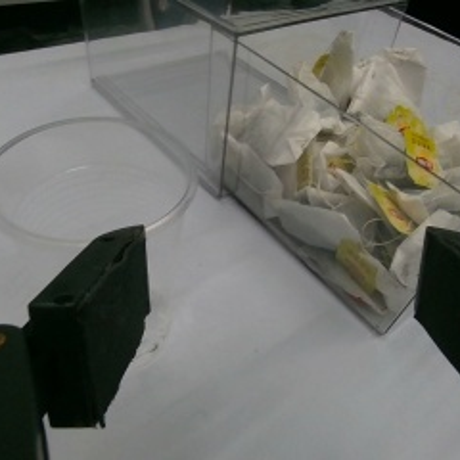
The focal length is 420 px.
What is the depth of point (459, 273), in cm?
8.4
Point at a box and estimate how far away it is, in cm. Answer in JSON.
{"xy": [351, 121], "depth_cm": 20.0}
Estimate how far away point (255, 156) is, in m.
0.246
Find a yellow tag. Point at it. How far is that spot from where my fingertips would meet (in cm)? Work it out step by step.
Where the fingertips would meet: pixel (279, 257), depth ≈ 11.4 cm
Yellow tag: pixel (351, 255), depth ≈ 21.6 cm
Forward = object depth - fingertip depth = 21.6 - 11.4 = 10.2 cm
Right of the fingertips ≈ 4.7 cm
Down from the fingertips ≈ 0.6 cm
Total distance = sqrt(forward^2 + right^2 + down^2) = sqrt(10.2^2 + 4.7^2 + 0.6^2) = 11.2 cm
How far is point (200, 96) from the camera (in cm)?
25.0
